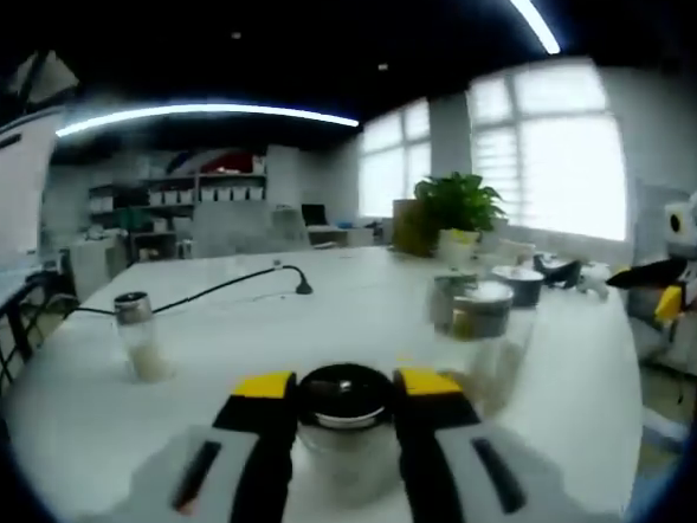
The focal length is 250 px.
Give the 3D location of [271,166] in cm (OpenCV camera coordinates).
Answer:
(-164.4, -204.5, 484.8)

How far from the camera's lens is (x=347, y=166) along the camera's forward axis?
4.820 metres

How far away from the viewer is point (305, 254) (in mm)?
1043

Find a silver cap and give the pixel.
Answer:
(134, 307)

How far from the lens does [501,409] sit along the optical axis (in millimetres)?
167

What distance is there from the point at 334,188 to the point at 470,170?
3.423 metres

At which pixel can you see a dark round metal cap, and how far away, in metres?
[343,396], 0.091 metres

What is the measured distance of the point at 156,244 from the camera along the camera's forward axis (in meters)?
3.810

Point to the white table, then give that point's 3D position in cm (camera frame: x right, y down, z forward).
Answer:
(257, 337), at (-12.5, 10.5, 31.2)

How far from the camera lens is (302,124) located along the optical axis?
4.786 m

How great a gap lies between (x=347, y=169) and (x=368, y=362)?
4.979 meters

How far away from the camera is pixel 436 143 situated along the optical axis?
281.2 cm

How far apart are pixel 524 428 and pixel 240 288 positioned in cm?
57.7

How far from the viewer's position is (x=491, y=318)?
0.380ft

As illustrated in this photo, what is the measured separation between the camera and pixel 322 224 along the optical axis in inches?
138.53

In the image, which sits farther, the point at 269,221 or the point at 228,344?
the point at 269,221

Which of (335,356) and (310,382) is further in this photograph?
(335,356)

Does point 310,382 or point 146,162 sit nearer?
point 310,382

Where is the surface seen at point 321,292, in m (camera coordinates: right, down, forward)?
(-0.059, 0.068, 0.530)

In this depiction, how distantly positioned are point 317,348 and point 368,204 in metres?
4.169
